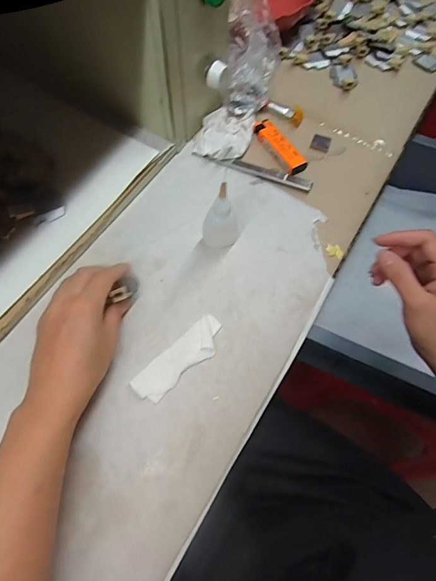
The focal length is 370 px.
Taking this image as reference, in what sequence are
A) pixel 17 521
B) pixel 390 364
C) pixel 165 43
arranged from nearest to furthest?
pixel 17 521, pixel 165 43, pixel 390 364

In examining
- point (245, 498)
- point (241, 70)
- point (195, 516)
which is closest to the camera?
point (195, 516)

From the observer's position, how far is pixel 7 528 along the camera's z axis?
8.41 inches

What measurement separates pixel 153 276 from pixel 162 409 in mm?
126

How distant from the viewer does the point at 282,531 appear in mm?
333

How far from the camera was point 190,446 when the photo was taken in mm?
297

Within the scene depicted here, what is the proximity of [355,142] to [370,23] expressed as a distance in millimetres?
229

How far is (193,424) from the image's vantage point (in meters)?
0.304

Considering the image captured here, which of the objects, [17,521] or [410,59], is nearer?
[17,521]

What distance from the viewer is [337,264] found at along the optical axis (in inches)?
14.53

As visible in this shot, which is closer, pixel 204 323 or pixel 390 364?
pixel 204 323

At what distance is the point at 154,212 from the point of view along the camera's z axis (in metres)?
0.390

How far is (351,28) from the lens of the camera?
1.644 ft

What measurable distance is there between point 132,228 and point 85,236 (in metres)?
0.048

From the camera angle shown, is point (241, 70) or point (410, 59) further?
point (410, 59)

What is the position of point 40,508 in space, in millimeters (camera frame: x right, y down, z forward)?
(-111, 136, 230)

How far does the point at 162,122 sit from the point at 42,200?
0.150 metres

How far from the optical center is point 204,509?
0.280 m

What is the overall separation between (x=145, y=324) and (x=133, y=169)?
0.170 metres

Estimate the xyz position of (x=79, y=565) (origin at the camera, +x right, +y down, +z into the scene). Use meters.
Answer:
(-0.098, 0.194, 0.262)

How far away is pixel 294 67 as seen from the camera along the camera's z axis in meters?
0.492

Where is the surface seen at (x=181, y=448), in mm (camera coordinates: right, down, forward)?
(-30, 126, 296)

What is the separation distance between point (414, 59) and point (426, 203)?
0.829 feet
